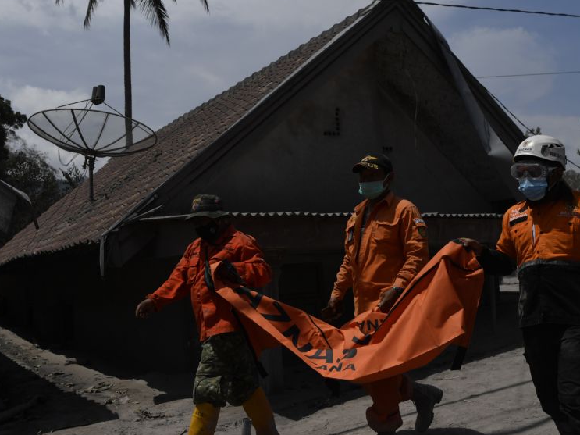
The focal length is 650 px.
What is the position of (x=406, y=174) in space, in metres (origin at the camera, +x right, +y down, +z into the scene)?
(1.95, -0.72, 11.25)

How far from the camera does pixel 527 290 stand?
12.7ft

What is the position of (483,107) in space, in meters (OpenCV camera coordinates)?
(3.17, -1.81, 11.15)

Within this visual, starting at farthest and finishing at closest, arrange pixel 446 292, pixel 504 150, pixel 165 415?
pixel 504 150
pixel 165 415
pixel 446 292

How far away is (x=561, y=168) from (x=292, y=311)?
6.91 ft

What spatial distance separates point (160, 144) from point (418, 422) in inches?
376

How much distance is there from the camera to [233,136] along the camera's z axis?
8.79m

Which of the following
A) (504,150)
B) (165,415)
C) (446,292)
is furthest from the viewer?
(504,150)

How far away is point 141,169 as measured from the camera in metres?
11.8

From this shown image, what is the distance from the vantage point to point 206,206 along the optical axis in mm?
5038

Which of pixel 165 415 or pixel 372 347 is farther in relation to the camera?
pixel 165 415

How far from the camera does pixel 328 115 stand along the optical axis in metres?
10.3

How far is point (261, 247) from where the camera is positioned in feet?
24.8

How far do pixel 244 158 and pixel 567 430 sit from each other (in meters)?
6.32

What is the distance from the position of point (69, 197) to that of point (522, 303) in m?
16.0

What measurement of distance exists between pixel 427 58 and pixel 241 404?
24.1 ft

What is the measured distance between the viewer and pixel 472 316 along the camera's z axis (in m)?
4.41

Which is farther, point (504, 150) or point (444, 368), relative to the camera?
point (504, 150)

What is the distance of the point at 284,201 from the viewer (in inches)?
381

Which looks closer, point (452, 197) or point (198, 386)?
point (198, 386)

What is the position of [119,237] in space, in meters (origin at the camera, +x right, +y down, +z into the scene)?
(-2.02, 0.23, 7.46)

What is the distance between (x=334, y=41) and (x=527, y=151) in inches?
240

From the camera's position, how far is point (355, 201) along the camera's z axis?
10637 millimetres
